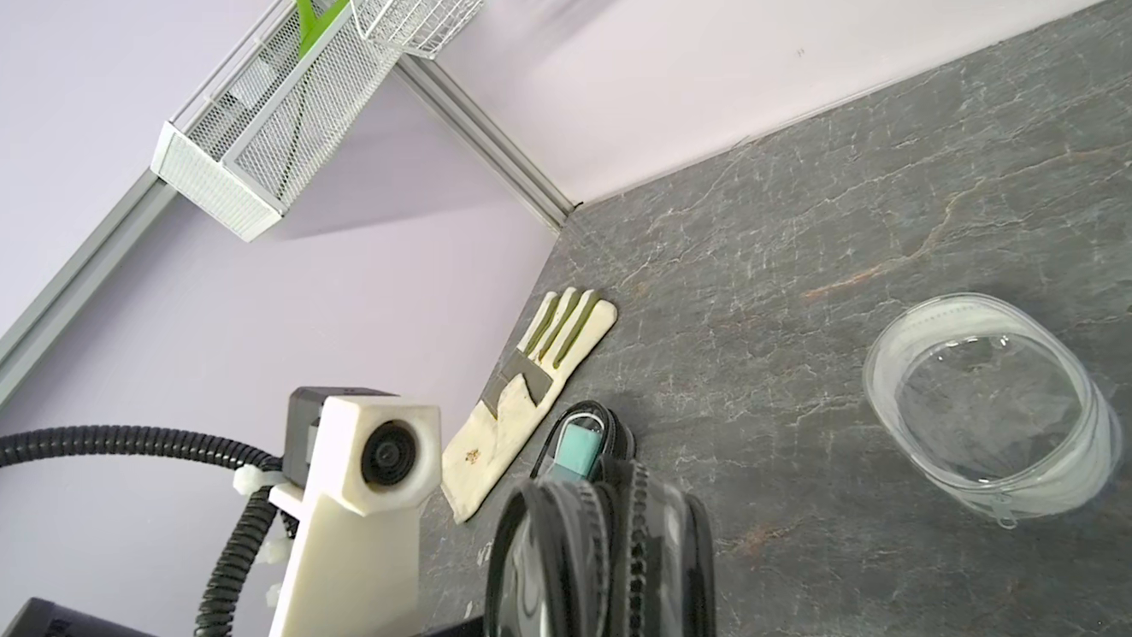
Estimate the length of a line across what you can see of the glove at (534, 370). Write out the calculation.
Real size ~ 26.0 cm
Edges: (444, 493), (594, 290)
Size in pixels = sqrt((594 - 444)**2 + (493 - 290)**2) = 252 px
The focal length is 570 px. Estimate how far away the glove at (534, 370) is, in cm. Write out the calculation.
Depth = focal length * real size / size in pixels = 570 * 26.0 / 252 = 58.8 cm
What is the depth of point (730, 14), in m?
0.511
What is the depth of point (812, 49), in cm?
50.1
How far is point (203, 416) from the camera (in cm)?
57.3
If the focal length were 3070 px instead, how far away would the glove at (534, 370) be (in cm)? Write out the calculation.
Depth = focal length * real size / size in pixels = 3070 * 26.0 / 252 = 316.7 cm
